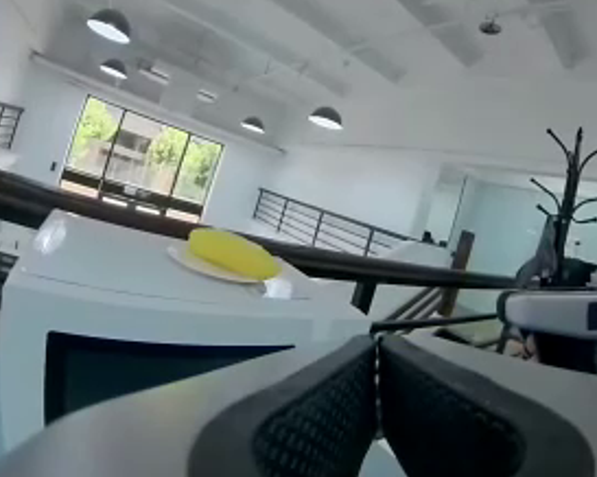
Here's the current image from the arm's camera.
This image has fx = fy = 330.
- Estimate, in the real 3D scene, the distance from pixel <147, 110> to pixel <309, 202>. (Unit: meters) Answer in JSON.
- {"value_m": 3.92}
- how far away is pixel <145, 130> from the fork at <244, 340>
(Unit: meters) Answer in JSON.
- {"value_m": null}
